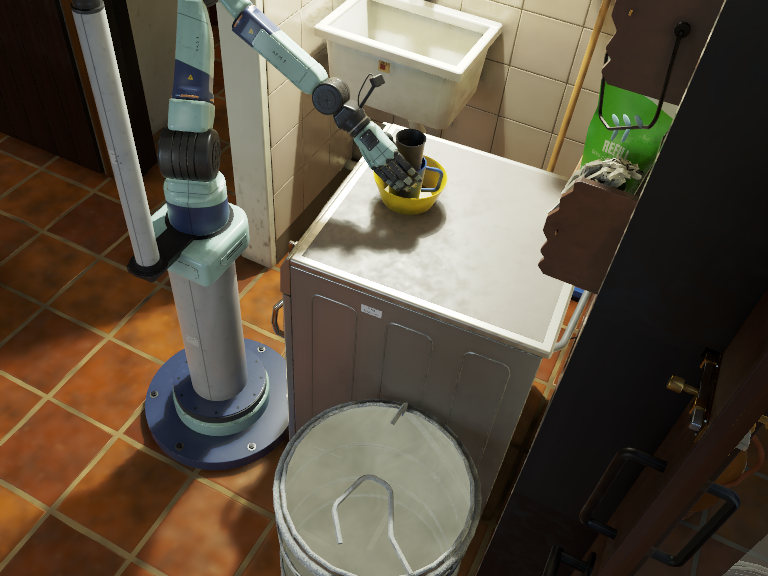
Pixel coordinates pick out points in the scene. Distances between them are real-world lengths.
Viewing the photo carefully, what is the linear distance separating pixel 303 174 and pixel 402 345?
121.5 cm

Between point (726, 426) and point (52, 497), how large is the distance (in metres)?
1.95

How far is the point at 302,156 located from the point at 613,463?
1970 millimetres

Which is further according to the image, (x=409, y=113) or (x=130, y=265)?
(x=409, y=113)

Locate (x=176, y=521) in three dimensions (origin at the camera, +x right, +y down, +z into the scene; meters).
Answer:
(-0.592, 0.666, 2.040)

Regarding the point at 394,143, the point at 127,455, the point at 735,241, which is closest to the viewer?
the point at 735,241

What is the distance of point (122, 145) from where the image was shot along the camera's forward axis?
53.69 inches

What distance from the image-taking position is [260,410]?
221.7cm

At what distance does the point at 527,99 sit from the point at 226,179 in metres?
1.33

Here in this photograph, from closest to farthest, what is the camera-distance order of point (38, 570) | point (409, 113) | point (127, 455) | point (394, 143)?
point (394, 143) < point (38, 570) < point (127, 455) < point (409, 113)

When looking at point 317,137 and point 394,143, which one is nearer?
point 394,143

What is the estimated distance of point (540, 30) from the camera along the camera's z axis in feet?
7.60

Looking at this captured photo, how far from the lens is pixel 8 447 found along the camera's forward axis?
215.7cm

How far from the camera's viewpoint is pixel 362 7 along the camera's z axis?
96.20 inches

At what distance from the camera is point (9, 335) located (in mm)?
2441

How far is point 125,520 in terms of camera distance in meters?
2.03

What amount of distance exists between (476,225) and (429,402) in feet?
1.46

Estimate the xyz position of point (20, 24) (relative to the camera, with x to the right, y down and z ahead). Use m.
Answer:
(-1.342, -0.973, 2.639)

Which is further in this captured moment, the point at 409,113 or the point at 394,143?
the point at 409,113

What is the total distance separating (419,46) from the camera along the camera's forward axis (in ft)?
8.25

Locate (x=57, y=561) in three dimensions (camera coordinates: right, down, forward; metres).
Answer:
(-0.886, 0.742, 1.940)

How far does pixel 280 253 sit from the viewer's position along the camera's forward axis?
274.8 centimetres

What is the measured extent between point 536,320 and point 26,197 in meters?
2.30
